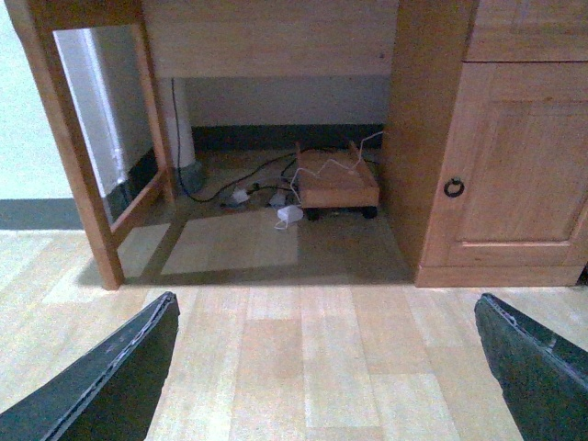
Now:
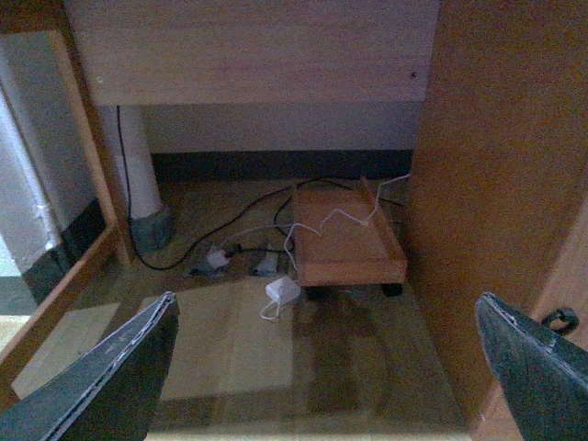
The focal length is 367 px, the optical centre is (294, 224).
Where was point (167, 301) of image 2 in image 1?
on the gripper
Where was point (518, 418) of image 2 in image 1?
on the gripper
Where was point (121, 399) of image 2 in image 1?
on the gripper
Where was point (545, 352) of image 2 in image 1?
on the gripper
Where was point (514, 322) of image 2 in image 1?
on the gripper
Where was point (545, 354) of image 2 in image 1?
on the gripper
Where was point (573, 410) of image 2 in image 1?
on the gripper
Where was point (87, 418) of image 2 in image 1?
on the gripper
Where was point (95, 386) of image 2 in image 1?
on the gripper
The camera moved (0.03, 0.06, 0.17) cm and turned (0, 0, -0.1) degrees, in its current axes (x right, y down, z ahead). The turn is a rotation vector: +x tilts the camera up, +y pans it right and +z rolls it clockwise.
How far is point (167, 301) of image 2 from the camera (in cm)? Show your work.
Match in image 1: it moves with the camera, so can't triangulate
Depth by eye ≈ 9.3 cm
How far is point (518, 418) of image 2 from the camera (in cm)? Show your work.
Match in image 1: it moves with the camera, so can't triangulate
Depth by eye ≈ 8.5 cm
